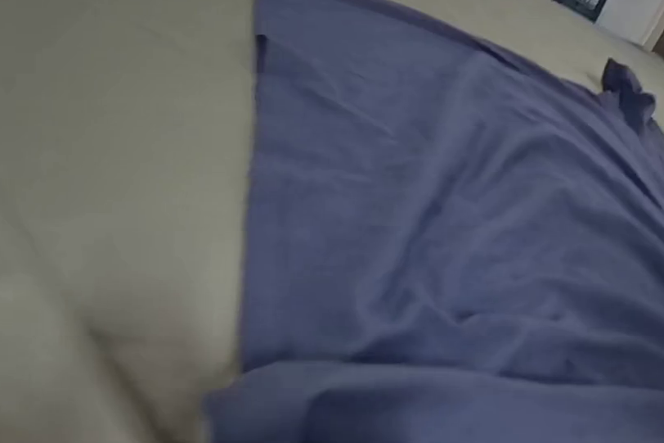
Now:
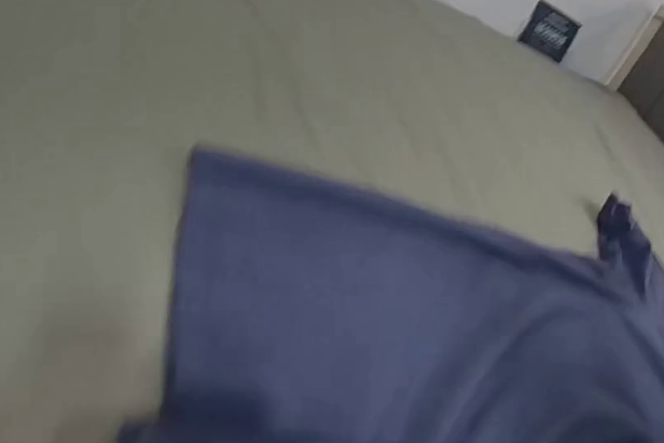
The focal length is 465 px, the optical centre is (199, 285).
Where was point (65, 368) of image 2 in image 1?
[181, 137]
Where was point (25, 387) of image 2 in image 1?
[151, 146]
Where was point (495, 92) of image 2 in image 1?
[520, 25]
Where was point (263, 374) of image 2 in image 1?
[330, 152]
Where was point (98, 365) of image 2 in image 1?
[206, 136]
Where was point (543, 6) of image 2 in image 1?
out of view
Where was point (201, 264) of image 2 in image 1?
[278, 90]
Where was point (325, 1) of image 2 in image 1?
out of view
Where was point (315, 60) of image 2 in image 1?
out of view
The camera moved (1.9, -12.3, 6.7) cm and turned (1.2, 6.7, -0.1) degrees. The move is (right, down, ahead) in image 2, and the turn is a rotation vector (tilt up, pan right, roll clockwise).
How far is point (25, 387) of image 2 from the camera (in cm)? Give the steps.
Same point in image 1: (151, 146)
Lens distortion: too large to triangulate
Estimated depth ~ 19.6 cm
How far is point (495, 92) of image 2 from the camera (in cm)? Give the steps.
Same point in image 1: (520, 25)
Lens distortion: too large to triangulate
Estimated depth ~ 53.5 cm
